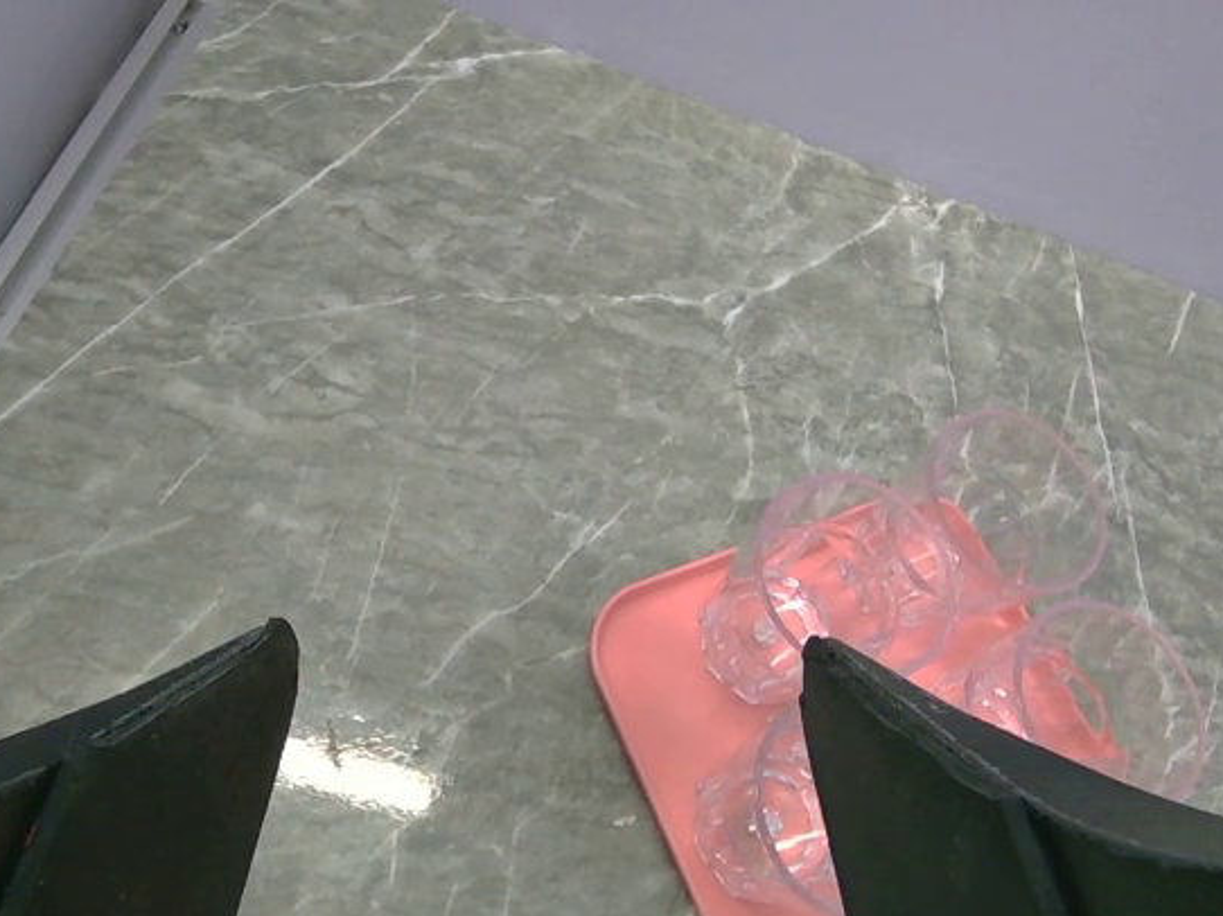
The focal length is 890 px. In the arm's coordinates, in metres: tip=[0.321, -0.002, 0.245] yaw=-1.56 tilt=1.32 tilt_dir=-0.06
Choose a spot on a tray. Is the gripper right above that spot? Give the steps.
Tray: pixel (662, 723)
Spot straight below the gripper: (430, 823)
Gap right in the image: about 0.098 m
Gap up in the image: about 0.046 m
Image right, in the arm's axes = (cos(yaw), sin(yaw)) = (cos(-1.56), sin(-1.56)) = (0.011, -1.000)
Image up, in the arm's axes = (-sin(yaw), cos(yaw)) = (1.000, 0.011)
Move = gap right * image right + gap up * image up = 0.098 * (0.011, -1.000) + 0.046 * (1.000, 0.011) = (0.047, -0.097) m
New position = tip + move = (0.321, -0.002) + (0.047, -0.097) = (0.368, -0.099) m
Distance to move = sqrt(0.047^2 + (-0.097)^2) = 0.108 m
Lined up (within 0.02 m)? 0.108 >= 0.02, so no
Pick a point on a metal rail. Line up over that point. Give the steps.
Metal rail: pixel (21, 249)
Spot straight below the gripper: (430, 823)
Gap right in the image: about -0.220 m
Gap up in the image: about 0.262 m
Image right, in the arm's axes = (cos(yaw), sin(yaw)) = (cos(-1.56), sin(-1.56)) = (0.011, -1.000)
Image up, in the arm's axes = (-sin(yaw), cos(yaw)) = (1.000, 0.011)
Move = gap right * image right + gap up * image up = -0.220 * (0.011, -1.000) + 0.262 * (1.000, 0.011) = (0.260, 0.223) m
New position = tip + move = (0.321, -0.002) + (0.260, 0.223) = (0.581, 0.221) m
Distance to move = sqrt(0.260^2 + 0.223^2) = 0.343 m
Lined up to begin with (within 0.02 m)? 0.343 >= 0.02, so no
